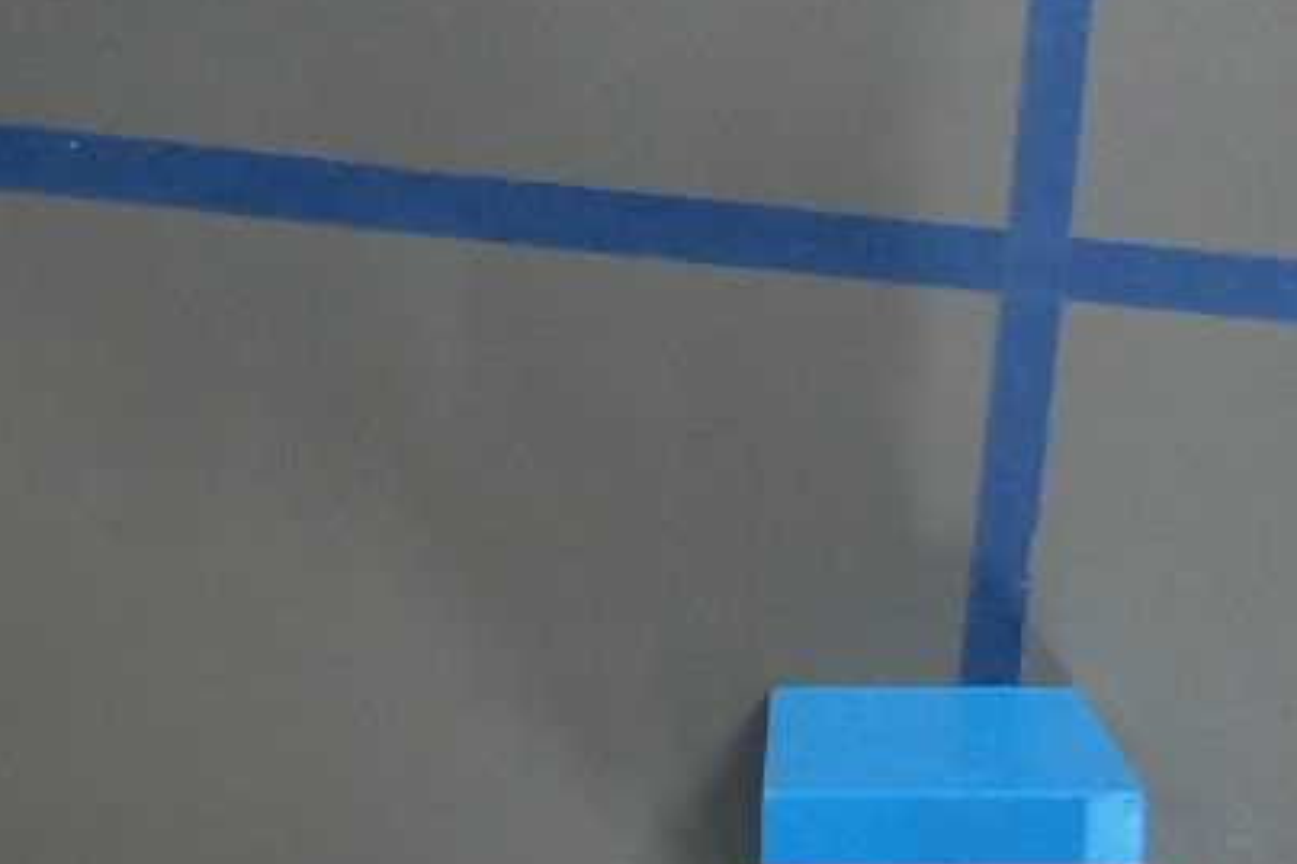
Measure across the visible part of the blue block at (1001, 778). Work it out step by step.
Real span ≈ 4.9 cm
Edges: (765, 778), (1134, 778)
Span in pixels = 1134 − 765 = 369 px
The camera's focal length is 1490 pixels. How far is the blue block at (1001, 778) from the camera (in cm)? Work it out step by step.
Distance from the camera = focal length × real span ÷ span in pixels = 1490 × 4.9 ÷ 369 = 19.8 cm
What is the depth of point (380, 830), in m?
0.238
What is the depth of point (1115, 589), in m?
0.240
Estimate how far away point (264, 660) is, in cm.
23.5
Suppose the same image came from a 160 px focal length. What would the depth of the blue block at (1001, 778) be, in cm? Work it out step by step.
Distance from the camera = focal length × real span ÷ span in pixels = 160 × 4.9 ÷ 369 = 2.1 cm
